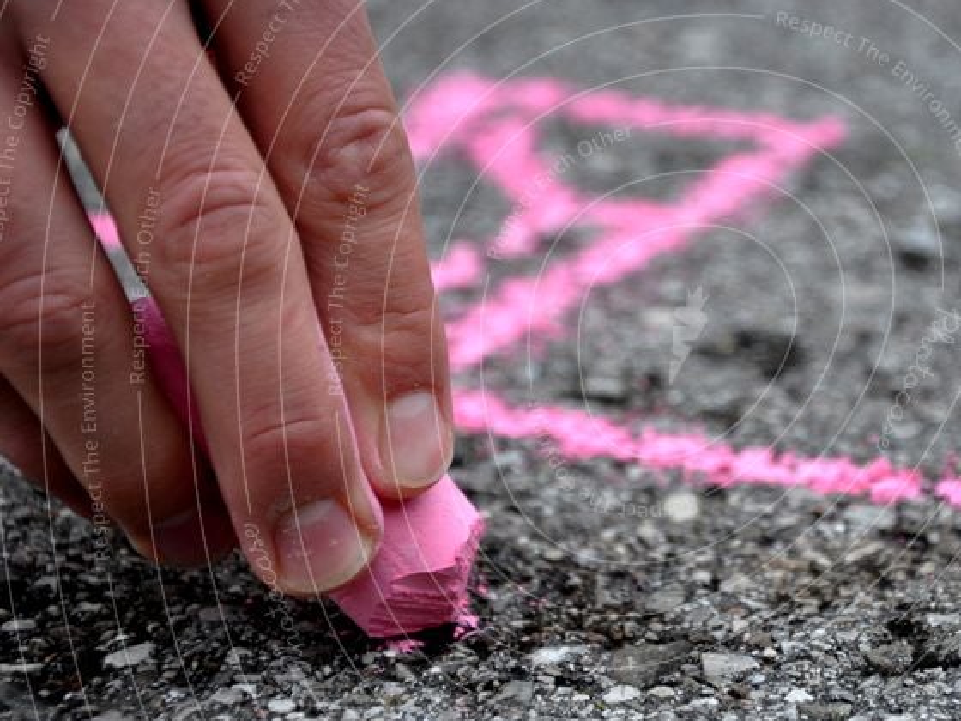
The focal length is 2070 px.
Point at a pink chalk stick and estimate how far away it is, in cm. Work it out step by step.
Location: (409, 527)
Endpoints: (134, 315), (474, 617)
Span in the image = sqrt((474 - 134)**2 + (617 - 315)**2) = 455 px
Physical span ~ 6.3 cm
Depth = focal length * physical span / span in the image = 2070 * 6.3 / 455 = 28.7 cm
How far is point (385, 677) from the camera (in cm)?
28.5
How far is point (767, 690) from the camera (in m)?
0.287
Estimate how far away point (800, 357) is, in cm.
38.0
